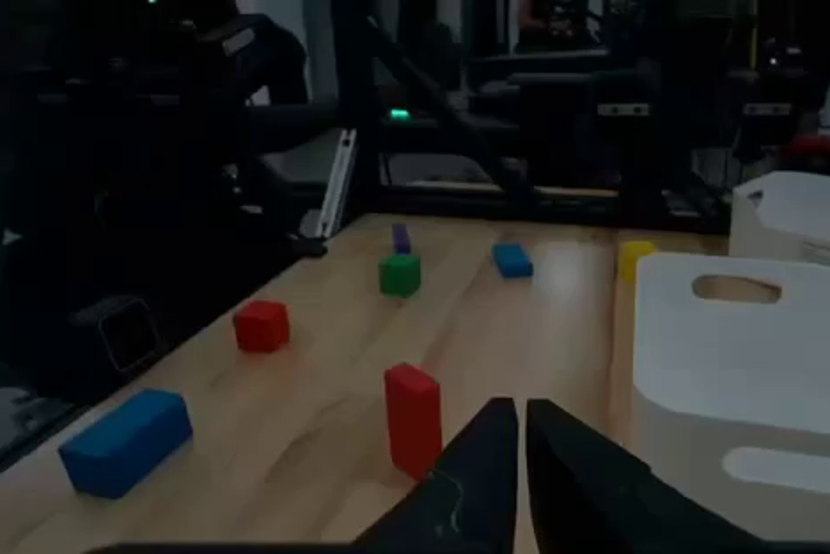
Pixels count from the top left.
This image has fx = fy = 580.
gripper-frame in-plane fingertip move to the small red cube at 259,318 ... 17.0 cm to the left, then 9.7 cm down.
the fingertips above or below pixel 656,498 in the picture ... Above.
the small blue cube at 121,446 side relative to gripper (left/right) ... Left.
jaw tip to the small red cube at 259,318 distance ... 37.1 cm.
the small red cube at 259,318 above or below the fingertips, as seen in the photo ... Above.
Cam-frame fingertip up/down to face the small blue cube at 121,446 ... Down.
